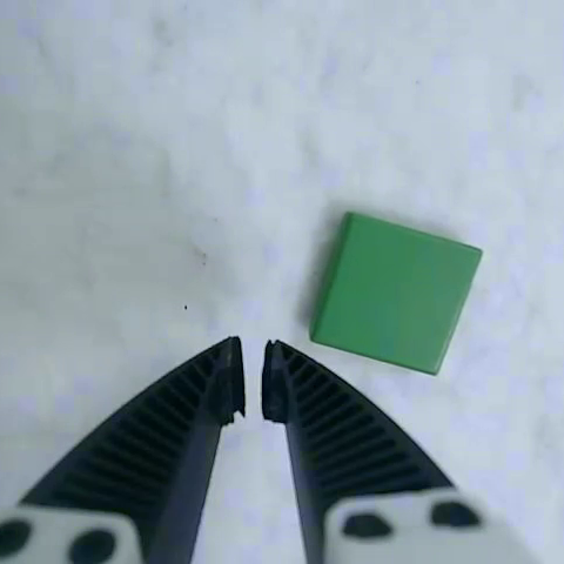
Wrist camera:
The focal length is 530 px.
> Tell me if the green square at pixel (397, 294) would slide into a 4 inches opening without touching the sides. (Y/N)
Y
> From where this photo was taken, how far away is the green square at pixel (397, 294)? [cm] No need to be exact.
Around 14 centimetres.
